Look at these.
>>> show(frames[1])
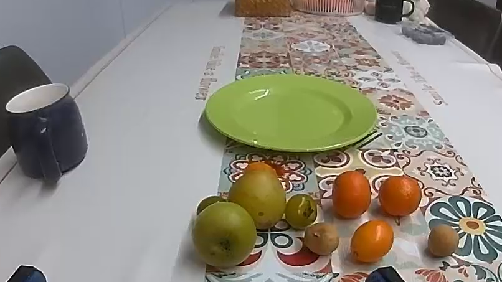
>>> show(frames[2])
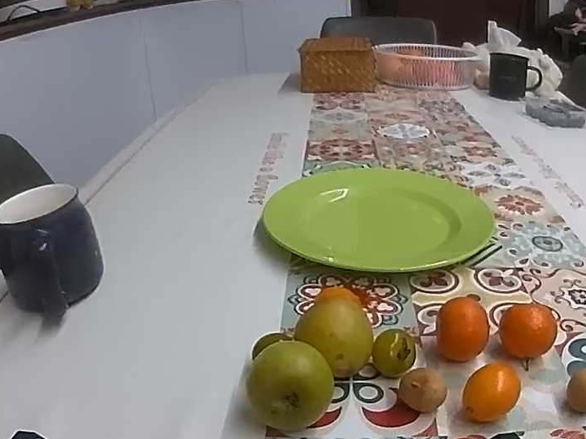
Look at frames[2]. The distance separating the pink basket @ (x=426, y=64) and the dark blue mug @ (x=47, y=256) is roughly 0.939 m.
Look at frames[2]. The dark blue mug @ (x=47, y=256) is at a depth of 0.361 m.
